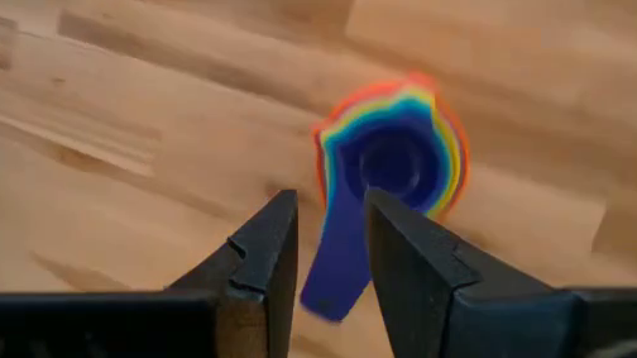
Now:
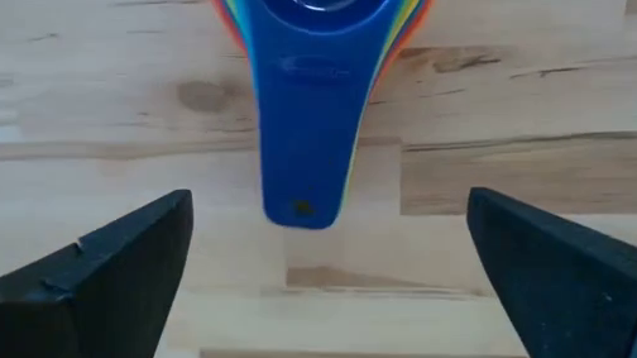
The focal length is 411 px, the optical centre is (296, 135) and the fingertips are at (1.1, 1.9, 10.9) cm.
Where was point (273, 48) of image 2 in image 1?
[343, 211]
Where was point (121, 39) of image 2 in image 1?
[242, 139]
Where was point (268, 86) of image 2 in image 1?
[332, 231]
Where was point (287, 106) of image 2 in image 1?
[338, 246]
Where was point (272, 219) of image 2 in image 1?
[304, 304]
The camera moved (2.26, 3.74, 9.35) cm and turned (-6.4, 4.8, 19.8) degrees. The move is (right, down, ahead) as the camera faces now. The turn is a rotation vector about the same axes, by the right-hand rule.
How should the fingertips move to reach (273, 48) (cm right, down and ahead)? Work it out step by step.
In image 1: (343, 211)
Lens distortion: small
Corrected for the turn = (343, 211) rotated by (6.4, -4.8, -19.8) degrees = (323, 151)
Parallax in y = 151 - 48 = 103 px
Pixels from centre = 151 - 135 = 16 px
Depth = (focal length * move down - pixels from centre * move ahead) / parallax = (411 * 3.74 - 16 * 9.35) / 103 = (1537.14 - 149.6) / 103 = 1387.54 / 103 = 13.5 cm
Right of the camera = (x - centre x) * depth / focal length = (273 - 296) * 13.5 / 411 = -0.8 cm
Down from the camera = (y - centre y) * depth / focal length = (48 - 135) * 13.5 / 411 = -2.9 cm
Offset = (right, down, depth) - fingertips = (-0.8, -2.9, 13.5) - (1.1, 1.9, 10.9) = (-1.9, -4.8, 2.6) cm
Would closing now pinch that exact spot? no
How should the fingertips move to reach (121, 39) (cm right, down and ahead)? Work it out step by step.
In image 1: (242, 139)
Lens distortion: small
Corrected for the turn = (242, 139) rotated by (6.4, -4.8, -19.8) degrees = (204, 118)
Parallax in x = 204 - 121 = 83 px
Pixels from centre = 204 - 296 = -92 px
Depth = (focal length * move right - pixels from centre * move ahead) / parallax = (411 * 2.26 - (-92) * 9.35) / 83 = (928.86 - (-860.2)) / 83 = 1789.06 / 83 = 21.6 cm
Right of the camera = (x - centre x) * depth / focal length = (121 - 296) * 21.6 / 411 = -9.2 cm
Down from the camera = (y - centre y) * depth / focal length = (39 - 135) * 21.6 / 411 = -5.0 cm
Offset = (right, down, depth) - fingertips = (-9.2, -5.0, 21.6) - (1.1, 1.9, 10.9) = (-10.3, -6.9, 10.7) cm
Would closing now pinch that exact spot? no
